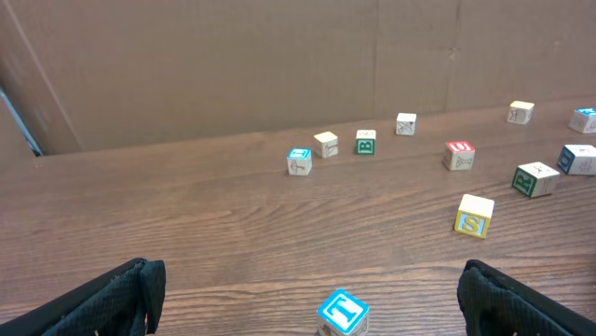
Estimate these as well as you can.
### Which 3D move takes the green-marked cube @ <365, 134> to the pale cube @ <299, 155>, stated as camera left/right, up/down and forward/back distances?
Left by 11 centimeters; down by 4 centimeters; back by 4 centimeters.

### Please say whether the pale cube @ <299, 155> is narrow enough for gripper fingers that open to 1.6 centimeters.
No.

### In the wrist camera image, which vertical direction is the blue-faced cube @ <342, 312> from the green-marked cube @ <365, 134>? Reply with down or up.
Down.

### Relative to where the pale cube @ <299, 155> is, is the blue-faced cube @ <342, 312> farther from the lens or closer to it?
Closer.

